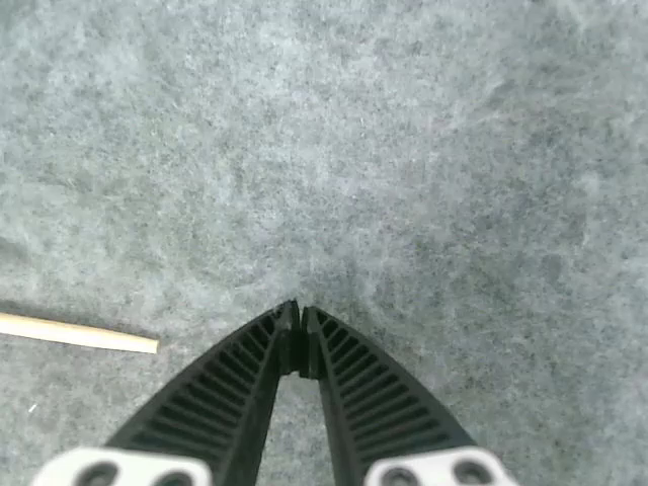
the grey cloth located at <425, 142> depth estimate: 14.1 centimeters
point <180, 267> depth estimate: 14.2 centimeters
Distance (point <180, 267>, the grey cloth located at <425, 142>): 8.4 centimeters
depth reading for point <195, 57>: 14.8 centimeters
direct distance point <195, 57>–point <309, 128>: 4.4 centimeters
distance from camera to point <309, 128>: 14.3 centimeters
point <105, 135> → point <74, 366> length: 7.3 centimeters
